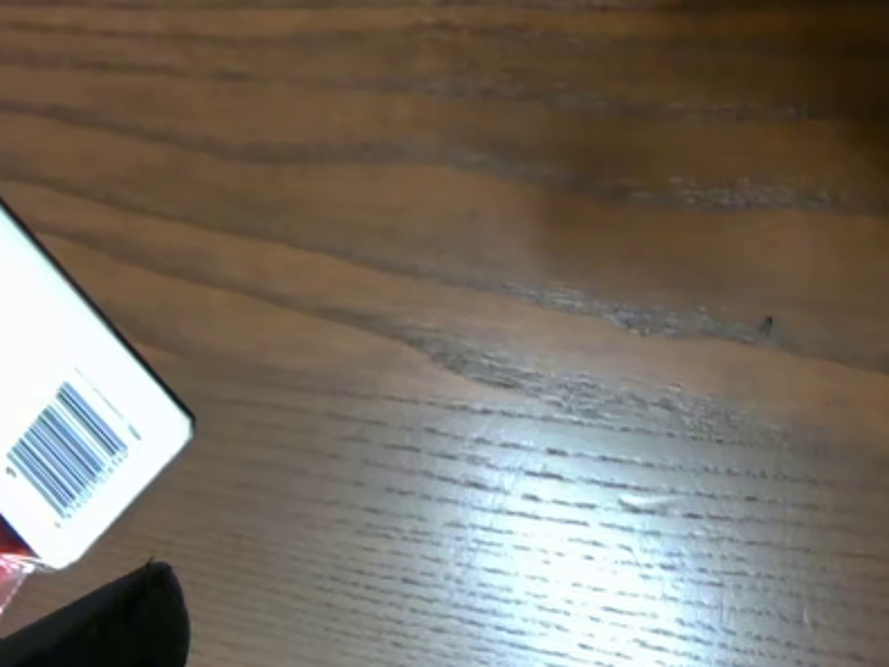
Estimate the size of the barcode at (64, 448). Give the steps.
Actual size ≈ 2.5 cm
Endpoints: (37, 421), (100, 484)
Size in pixels = √((100 - 37)² + (484 - 421)²) = 89 px
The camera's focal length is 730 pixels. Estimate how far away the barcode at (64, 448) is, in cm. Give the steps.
Depth = focal length × actual size / size in pixels = 730 × 2.5 / 89 = 20.5 cm
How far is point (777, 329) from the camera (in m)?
0.142
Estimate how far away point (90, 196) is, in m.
0.182
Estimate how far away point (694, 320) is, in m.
0.147
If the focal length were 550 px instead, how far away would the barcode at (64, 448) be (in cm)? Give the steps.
Depth = focal length × actual size / size in pixels = 550 × 2.5 / 89 = 15.4 cm
